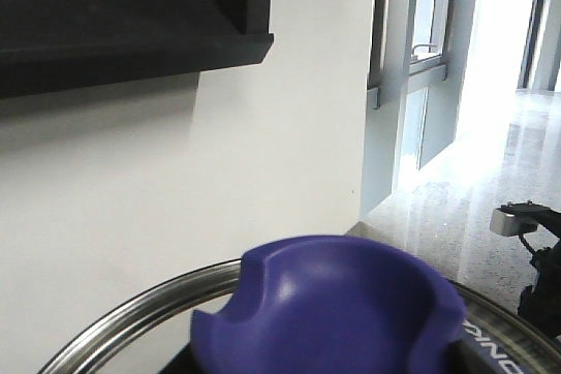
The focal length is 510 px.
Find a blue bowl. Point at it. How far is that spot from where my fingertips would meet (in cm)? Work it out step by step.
Where the fingertips would meet: pixel (329, 372), depth ≈ 11.6 cm
Blue bowl: pixel (336, 328), depth ≈ 12.4 cm
Forward = object depth - fingertip depth = 12.4 - 11.6 = 0.8 cm
Right of the fingertips ≈ 0.2 cm
Down from the fingertips ≈ -0.8 cm
Straight-line distance = sqrt(forward^2 + right^2 + down^2) = sqrt(0.8^2 + 0.2^2 + (-0.8)^2) = 1.1 cm
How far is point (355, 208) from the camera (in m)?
0.853
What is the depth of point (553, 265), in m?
0.514
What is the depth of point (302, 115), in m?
0.622
